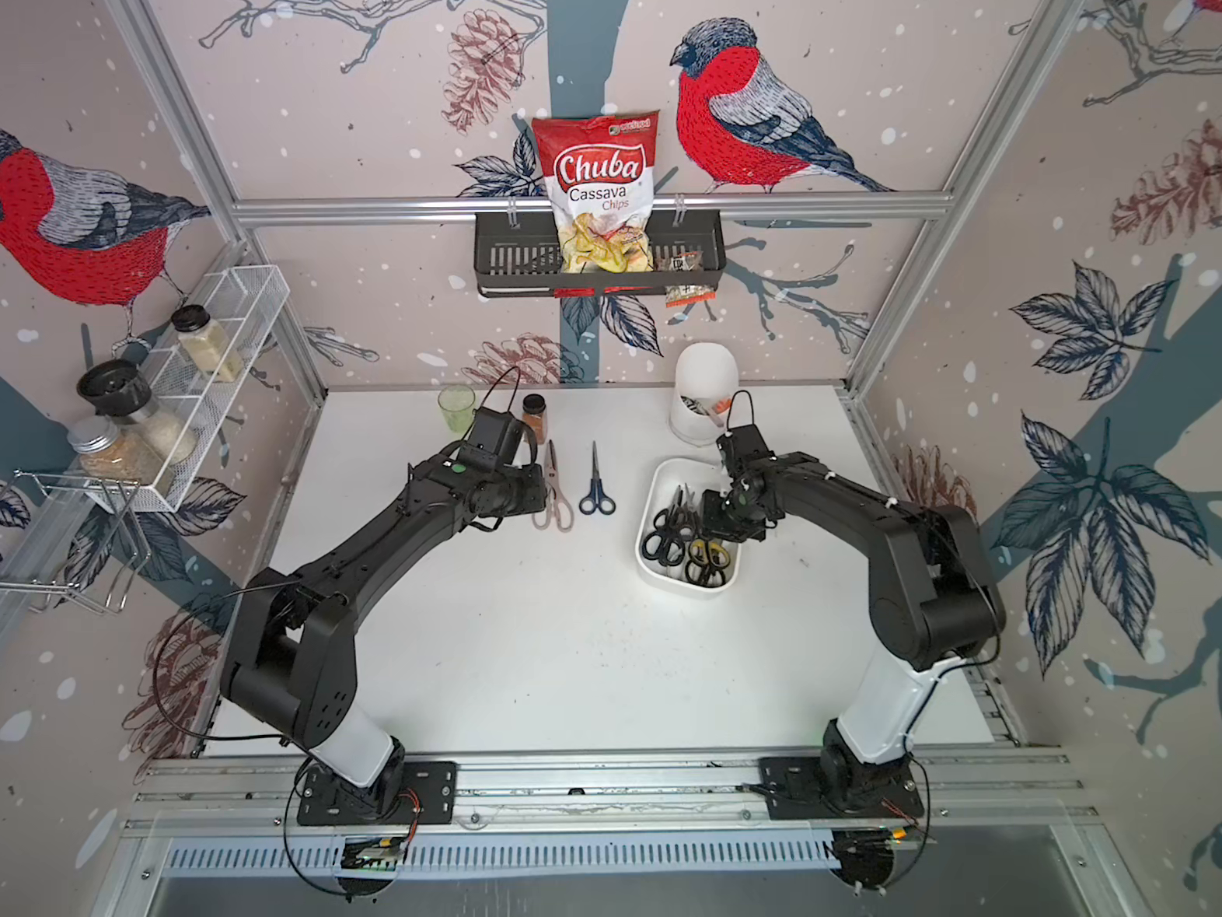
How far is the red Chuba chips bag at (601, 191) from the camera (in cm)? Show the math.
Actual size ≈ 15.6 cm
Opposite edges: (549, 191), (653, 191)
Size in the image = 653 - 549 = 104 px
Focal length ≈ 560 px
Depth = focal length * actual size / size in the image = 560 * 15.6 / 104 = 84.0 cm
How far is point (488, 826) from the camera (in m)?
0.727
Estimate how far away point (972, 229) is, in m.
0.943
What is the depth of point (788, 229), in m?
1.021
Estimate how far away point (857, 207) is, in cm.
94.9
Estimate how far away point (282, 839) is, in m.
0.715
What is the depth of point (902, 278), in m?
1.061
